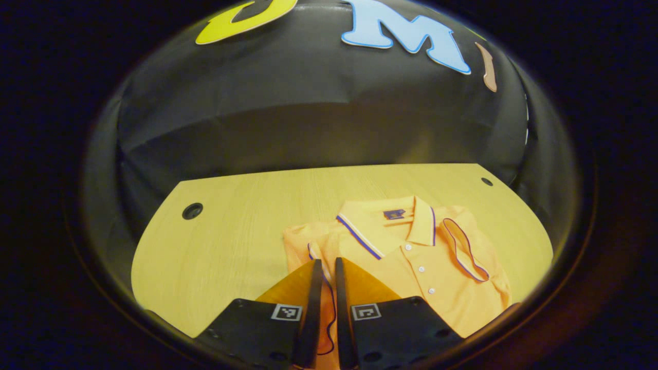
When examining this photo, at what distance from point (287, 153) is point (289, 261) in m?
0.275

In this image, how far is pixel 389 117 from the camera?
13.41 inches

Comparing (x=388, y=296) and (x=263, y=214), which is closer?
(x=388, y=296)

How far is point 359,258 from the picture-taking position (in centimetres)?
20.0

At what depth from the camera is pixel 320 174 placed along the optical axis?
0.381 m

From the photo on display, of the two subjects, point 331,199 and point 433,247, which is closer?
point 433,247

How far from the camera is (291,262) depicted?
0.192 metres

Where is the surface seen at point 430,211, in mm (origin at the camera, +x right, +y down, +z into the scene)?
(187, 47, 259)

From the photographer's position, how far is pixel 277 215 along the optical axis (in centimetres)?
26.9

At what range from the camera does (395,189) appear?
1.108 feet

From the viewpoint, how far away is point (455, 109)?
0.328 m

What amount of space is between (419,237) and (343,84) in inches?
14.08

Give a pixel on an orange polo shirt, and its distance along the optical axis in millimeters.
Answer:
(426,257), 190 millimeters

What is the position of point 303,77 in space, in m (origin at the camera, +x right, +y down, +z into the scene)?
(-0.053, -0.257, 0.259)

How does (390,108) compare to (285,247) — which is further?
(390,108)

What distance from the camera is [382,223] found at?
0.828 feet

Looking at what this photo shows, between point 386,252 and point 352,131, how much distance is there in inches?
11.60

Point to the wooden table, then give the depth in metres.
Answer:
[231,241], 0.213 metres

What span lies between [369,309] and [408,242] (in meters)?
0.188
